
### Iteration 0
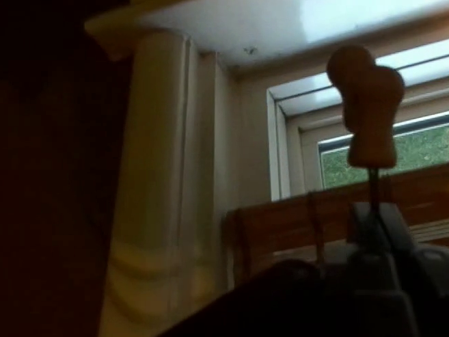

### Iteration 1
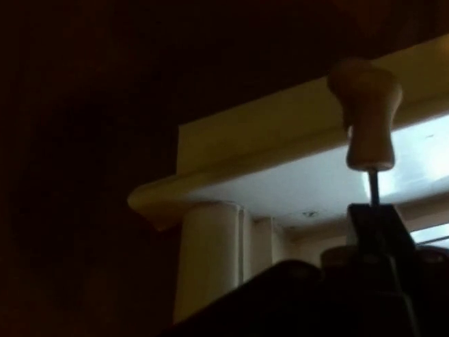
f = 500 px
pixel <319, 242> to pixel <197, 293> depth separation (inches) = 2.5
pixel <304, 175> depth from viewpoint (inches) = 13.3
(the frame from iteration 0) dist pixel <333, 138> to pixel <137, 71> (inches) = 7.2
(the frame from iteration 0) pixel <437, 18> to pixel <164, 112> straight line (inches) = 9.1
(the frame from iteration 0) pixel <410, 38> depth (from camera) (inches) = 15.7
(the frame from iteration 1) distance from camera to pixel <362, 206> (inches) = 6.4
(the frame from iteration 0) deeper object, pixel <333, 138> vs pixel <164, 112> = pixel <333, 138>
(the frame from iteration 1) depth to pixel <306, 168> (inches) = 13.0
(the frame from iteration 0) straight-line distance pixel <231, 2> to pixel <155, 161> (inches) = 5.3
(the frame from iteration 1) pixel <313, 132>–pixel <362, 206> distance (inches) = 6.6
